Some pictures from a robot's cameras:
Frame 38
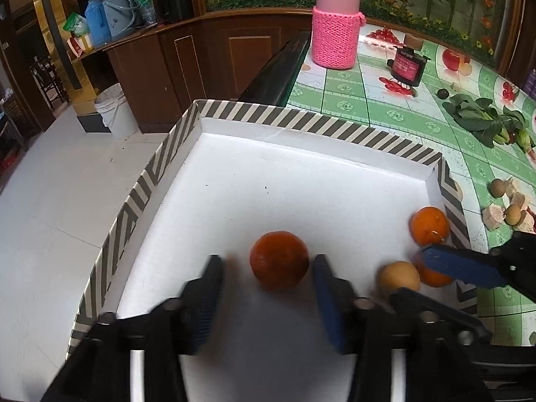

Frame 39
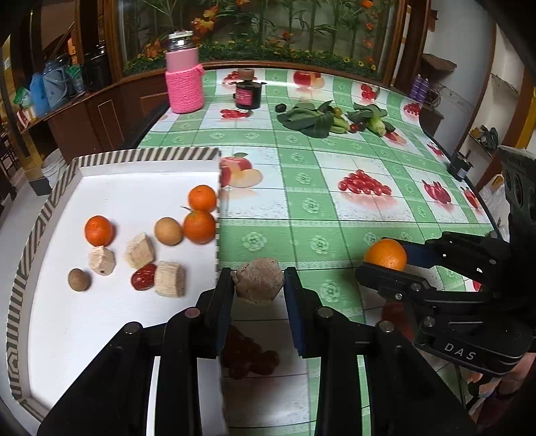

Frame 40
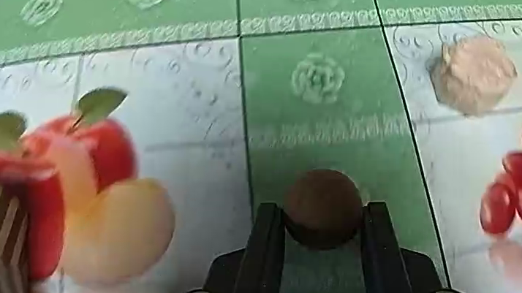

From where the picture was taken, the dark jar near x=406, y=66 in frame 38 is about 27.6 cm away.
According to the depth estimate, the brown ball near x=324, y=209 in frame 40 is 11.3 cm from the camera.
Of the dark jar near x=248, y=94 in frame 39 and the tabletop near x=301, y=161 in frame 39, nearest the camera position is the tabletop.
